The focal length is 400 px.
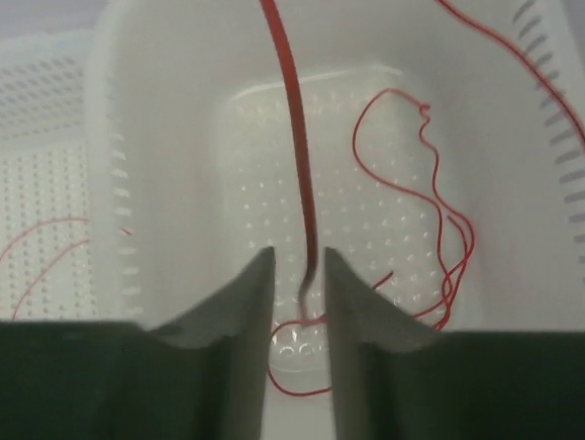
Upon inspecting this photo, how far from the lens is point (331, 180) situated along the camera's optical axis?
0.37m

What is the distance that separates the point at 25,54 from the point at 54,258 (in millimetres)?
181

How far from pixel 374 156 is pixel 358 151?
0.052 feet

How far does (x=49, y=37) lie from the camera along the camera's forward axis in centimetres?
29.7

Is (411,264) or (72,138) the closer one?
(411,264)

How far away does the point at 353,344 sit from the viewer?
7.2cm

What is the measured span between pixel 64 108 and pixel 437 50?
1.094 feet

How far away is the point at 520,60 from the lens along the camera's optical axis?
0.802 feet

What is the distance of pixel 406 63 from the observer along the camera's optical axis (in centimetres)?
35.7

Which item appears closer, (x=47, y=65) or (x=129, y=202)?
(x=129, y=202)

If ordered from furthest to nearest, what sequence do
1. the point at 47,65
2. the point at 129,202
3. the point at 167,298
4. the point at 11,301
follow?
the point at 11,301
the point at 47,65
the point at 167,298
the point at 129,202

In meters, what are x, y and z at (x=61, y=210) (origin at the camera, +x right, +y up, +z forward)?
(-0.224, 0.009, 0.383)

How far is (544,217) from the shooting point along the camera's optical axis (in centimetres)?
24.9

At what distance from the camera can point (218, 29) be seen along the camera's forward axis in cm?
29.9

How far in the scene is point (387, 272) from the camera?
0.35 meters

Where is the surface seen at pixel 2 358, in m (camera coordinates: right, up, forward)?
(-0.024, -0.012, 0.033)

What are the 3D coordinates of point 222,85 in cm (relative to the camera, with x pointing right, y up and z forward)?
(-6.5, 12.5, 36.6)

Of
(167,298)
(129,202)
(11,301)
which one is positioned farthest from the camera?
(11,301)

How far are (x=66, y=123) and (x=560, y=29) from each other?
1.321 ft

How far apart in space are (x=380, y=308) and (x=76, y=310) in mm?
361

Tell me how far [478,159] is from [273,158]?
0.18 meters

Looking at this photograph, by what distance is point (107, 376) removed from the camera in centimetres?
3.3

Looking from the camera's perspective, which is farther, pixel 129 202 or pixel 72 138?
pixel 72 138
